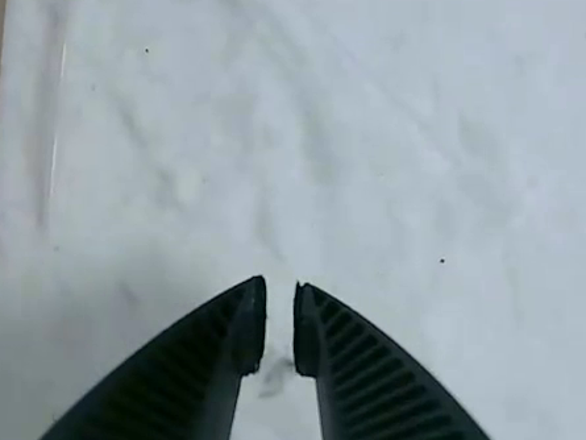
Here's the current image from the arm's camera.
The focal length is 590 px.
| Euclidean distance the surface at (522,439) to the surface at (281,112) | 0.14 m. |
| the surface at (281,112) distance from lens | 0.22 m. |
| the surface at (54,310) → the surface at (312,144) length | 0.11 m. |
